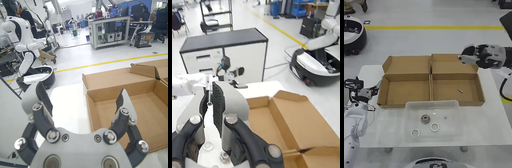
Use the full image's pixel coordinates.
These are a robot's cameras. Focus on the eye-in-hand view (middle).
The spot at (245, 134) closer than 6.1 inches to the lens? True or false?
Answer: True
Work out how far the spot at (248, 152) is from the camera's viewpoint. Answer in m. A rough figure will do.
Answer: 0.07 metres
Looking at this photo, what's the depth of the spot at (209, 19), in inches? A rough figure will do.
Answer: 132 inches
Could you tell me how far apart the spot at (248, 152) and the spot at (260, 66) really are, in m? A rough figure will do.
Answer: 1.13 metres
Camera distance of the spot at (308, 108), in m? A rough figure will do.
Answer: 0.81 metres
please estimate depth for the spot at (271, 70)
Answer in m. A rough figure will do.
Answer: 2.26 metres
